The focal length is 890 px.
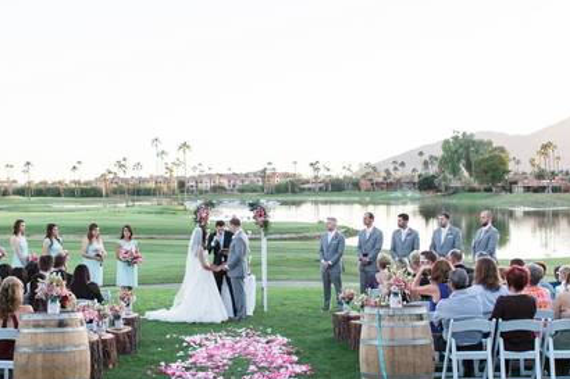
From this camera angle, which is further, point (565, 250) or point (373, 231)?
point (565, 250)

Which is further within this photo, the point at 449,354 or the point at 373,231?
the point at 373,231

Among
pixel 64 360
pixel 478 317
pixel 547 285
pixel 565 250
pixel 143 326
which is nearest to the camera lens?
pixel 64 360

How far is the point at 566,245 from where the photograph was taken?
2047 inches

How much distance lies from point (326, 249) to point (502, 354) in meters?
7.88

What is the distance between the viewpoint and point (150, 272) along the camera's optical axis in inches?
1108

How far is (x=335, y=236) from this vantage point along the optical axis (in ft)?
59.2

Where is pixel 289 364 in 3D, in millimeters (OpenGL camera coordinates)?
(56, -2395, -12175)

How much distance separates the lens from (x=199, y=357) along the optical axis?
1270 centimetres

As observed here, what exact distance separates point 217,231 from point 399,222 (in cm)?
349

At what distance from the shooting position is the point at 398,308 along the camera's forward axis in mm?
9424

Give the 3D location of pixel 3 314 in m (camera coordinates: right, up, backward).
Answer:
(-3.25, -1.45, -10.12)

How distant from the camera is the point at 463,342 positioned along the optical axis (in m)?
10.6

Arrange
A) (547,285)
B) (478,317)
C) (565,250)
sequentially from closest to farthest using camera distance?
1. (478,317)
2. (547,285)
3. (565,250)

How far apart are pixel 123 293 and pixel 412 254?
16.6 feet

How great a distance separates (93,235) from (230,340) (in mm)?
4639

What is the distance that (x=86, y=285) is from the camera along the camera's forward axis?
1378cm

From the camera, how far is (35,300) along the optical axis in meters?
12.2

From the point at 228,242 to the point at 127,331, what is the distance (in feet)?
13.7

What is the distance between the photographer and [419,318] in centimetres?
946

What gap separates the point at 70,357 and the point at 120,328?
3.88m

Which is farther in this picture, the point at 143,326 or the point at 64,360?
the point at 143,326

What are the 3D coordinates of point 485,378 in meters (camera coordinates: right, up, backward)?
(2.39, -2.26, -10.79)
